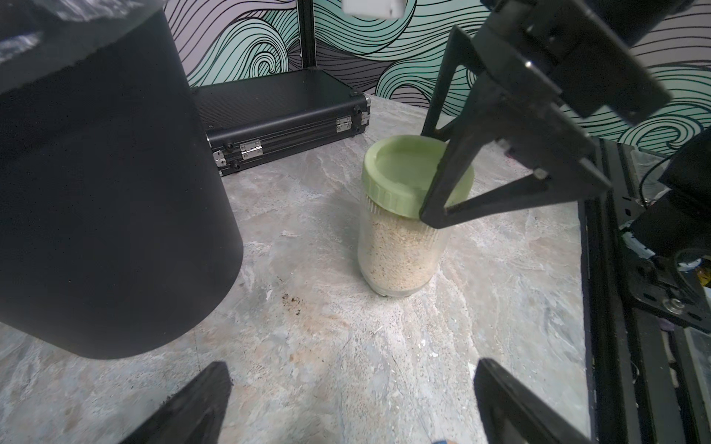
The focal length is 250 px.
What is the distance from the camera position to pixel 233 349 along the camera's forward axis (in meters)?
0.224

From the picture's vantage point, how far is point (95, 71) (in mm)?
111

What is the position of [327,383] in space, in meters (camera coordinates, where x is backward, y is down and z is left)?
(-0.209, 0.123, 0.020)

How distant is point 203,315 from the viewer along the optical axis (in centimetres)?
23.9

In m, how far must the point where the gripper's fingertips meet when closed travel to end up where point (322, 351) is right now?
0.144

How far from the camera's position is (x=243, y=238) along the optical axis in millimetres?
311

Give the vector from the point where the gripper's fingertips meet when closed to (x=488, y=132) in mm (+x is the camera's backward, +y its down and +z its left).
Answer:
(-14, -89, -60)

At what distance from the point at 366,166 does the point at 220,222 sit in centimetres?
14.1

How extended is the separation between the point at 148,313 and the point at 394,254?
0.198 m

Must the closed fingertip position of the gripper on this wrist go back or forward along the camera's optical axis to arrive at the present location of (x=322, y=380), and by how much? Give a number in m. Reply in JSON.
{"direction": "forward", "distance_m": 0.115}

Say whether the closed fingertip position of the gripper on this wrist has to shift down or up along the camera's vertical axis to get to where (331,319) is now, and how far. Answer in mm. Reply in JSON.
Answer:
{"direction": "down", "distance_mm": 35}

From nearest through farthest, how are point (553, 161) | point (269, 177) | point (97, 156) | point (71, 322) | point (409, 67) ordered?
point (553, 161), point (97, 156), point (71, 322), point (269, 177), point (409, 67)

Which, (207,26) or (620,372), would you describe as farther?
(207,26)

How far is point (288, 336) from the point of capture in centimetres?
23.3

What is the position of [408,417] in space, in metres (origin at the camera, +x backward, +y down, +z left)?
(-0.195, 0.139, -0.045)

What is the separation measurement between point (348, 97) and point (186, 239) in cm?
37.1

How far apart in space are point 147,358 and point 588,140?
0.324m

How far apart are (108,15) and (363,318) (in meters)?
0.244

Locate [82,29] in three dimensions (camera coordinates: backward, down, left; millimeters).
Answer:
(-89, -66, 95)

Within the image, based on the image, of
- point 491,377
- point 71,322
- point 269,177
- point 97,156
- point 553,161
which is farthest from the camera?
point 269,177

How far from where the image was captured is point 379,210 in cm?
18.3

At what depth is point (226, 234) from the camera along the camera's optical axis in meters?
0.237

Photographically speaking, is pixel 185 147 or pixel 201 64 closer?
pixel 185 147

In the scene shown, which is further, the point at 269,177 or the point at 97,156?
the point at 269,177

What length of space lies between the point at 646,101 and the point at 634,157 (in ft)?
1.876

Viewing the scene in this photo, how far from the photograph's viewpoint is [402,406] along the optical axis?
0.199 m

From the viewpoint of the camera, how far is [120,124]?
12.9 cm
